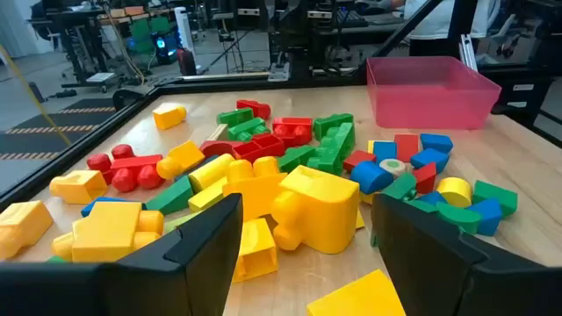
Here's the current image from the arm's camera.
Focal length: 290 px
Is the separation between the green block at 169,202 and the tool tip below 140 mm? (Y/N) N
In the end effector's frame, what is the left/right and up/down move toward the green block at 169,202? Left 140 mm; down 98 mm
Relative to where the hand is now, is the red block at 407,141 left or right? Right
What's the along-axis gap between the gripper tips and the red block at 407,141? 286 mm
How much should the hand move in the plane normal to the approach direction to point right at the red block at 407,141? Right 161 mm; down 54 mm
